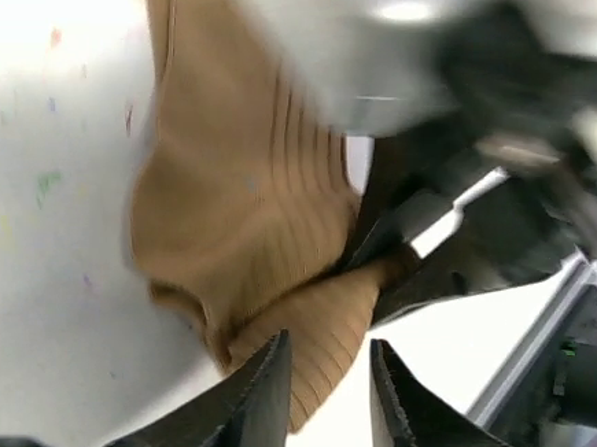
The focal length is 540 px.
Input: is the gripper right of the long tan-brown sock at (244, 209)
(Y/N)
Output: Y
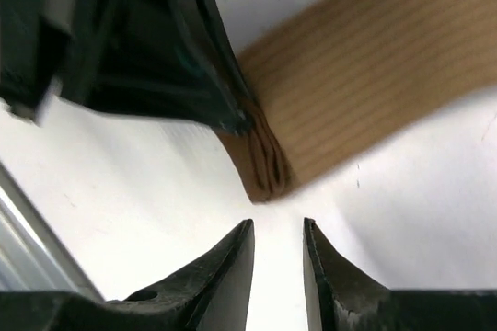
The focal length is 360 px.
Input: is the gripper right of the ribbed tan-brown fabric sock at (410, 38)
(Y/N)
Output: N
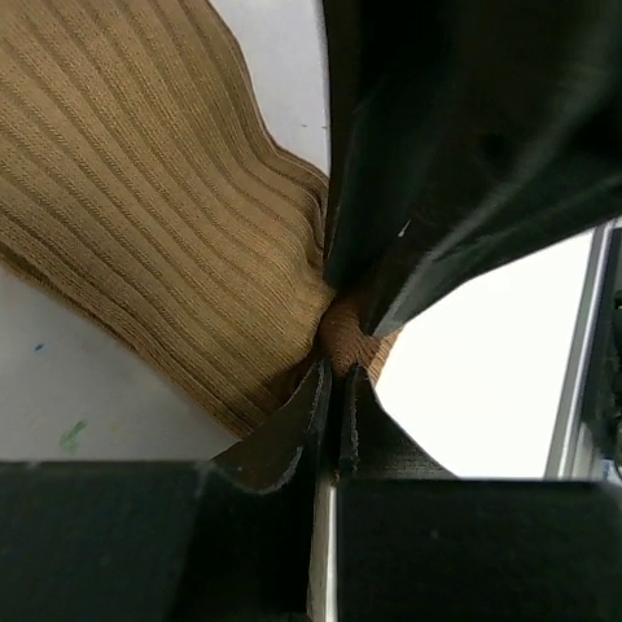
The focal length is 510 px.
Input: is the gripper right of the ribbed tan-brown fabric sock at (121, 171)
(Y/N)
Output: Y
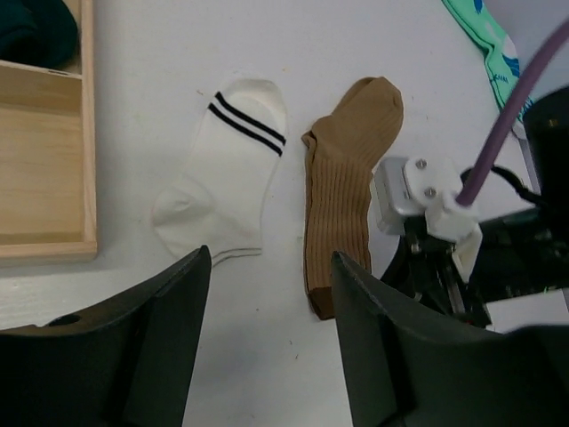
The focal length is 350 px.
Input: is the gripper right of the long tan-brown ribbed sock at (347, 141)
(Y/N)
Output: N
